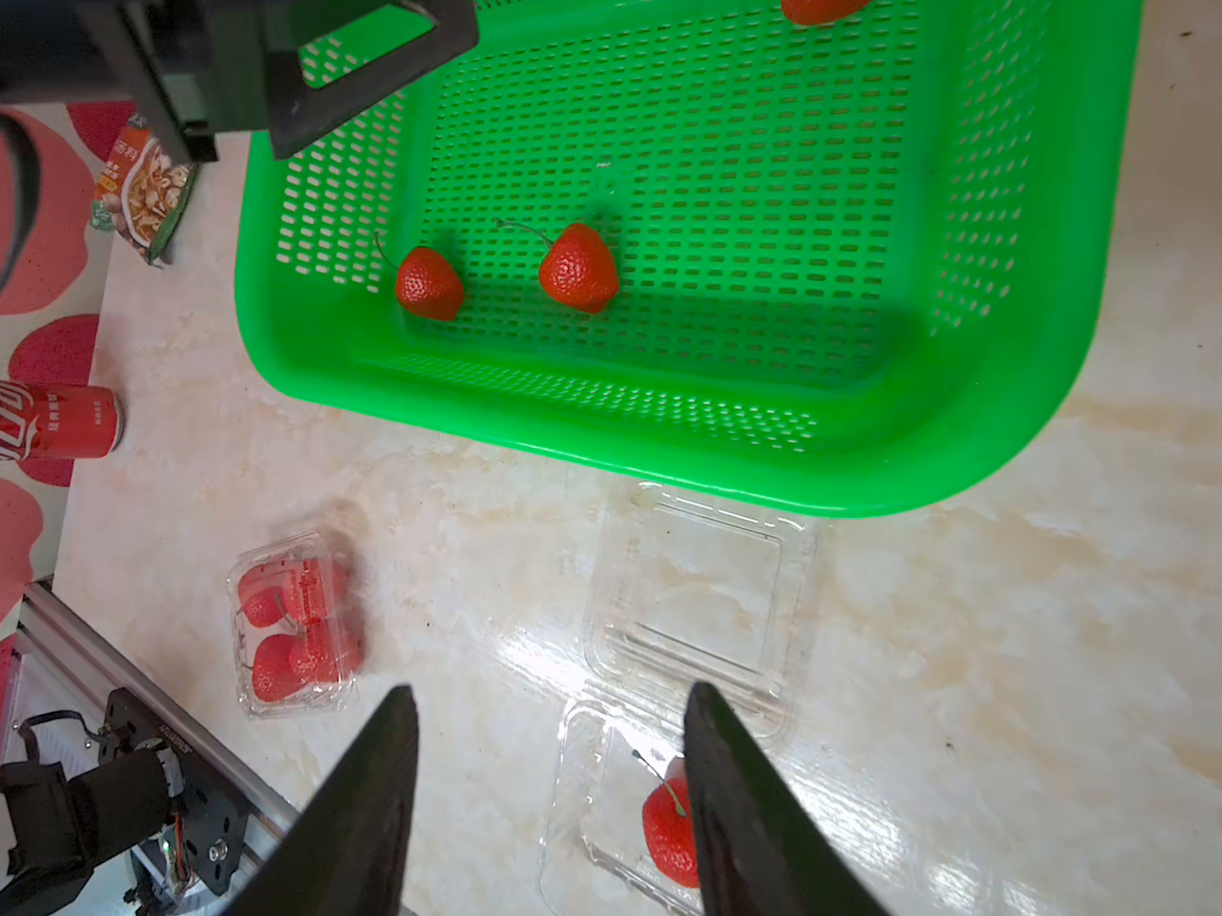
What's the grasp width for the container at pixel (289, 587), in centimetres?
~9.1 centimetres

Let me know the depth of the red soda can. I need it in centimetres.
~48.2 centimetres

How far is the green basket from where the picture was taken, in centimetres?
~26.5 centimetres

